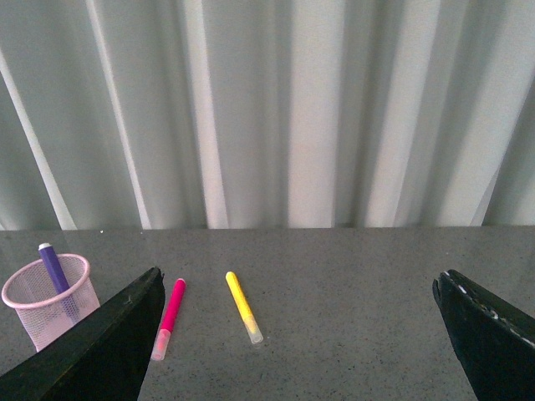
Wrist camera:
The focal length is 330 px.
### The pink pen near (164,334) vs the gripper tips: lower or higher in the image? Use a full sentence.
The pink pen near (164,334) is lower in the image.

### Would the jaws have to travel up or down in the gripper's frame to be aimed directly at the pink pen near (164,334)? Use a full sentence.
In the end effector's frame, pointing straight at the pink pen near (164,334) requires the gripper to move down.

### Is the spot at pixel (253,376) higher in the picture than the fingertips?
No.

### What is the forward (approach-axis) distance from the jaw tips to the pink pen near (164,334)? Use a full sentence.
In the gripper's forward direction, the gap from the tips to the pink pen near (164,334) measures 20.6 cm.

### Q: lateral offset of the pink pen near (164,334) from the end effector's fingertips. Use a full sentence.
The lateral offset of the pink pen near (164,334) from the gripper fingertips is 14.1 cm left.

